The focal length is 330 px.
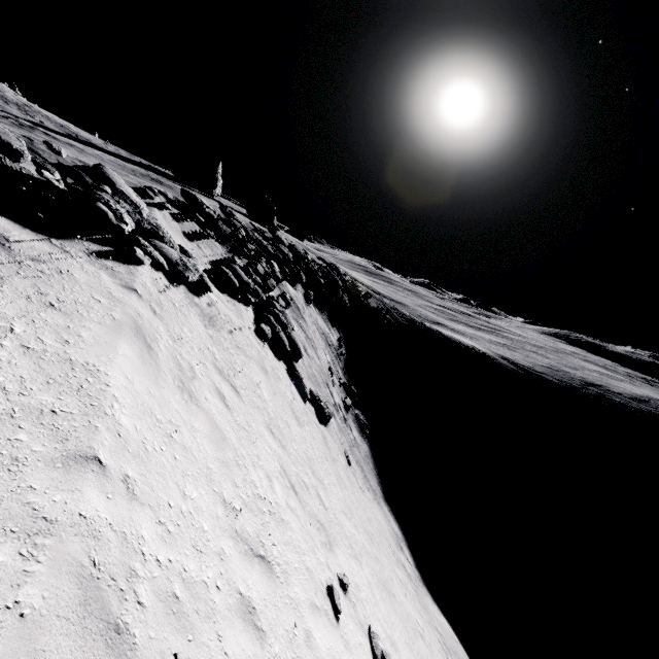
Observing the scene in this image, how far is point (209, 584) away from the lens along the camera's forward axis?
158 inches

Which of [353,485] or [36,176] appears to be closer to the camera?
[36,176]

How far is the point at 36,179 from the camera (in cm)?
784

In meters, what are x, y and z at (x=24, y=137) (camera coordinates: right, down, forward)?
(-10.95, -6.89, 11.82)

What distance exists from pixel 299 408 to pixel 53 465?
34.8 feet

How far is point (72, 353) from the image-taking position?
14.2 feet

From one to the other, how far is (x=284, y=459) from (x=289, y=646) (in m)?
4.59

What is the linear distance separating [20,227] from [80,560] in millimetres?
5819

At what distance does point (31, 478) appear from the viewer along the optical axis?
2.94m

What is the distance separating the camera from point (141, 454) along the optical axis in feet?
13.7

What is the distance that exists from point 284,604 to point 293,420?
6.87 meters

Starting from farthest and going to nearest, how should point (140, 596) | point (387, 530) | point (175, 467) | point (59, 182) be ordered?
point (387, 530), point (59, 182), point (175, 467), point (140, 596)

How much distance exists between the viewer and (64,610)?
2.45 meters

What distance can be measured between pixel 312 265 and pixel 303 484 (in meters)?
22.2

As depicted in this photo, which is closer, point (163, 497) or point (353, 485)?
point (163, 497)

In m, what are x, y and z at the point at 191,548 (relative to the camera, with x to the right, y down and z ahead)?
(-1.71, 2.70, 4.07)

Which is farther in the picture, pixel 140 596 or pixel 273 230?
pixel 273 230

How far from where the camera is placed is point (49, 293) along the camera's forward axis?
491 cm

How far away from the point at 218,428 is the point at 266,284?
11851mm

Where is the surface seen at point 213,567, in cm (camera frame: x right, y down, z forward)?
(-150, 308, 426)

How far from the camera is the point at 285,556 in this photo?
20.5ft

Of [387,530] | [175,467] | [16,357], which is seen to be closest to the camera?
[16,357]

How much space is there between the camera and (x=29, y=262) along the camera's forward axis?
5137 mm
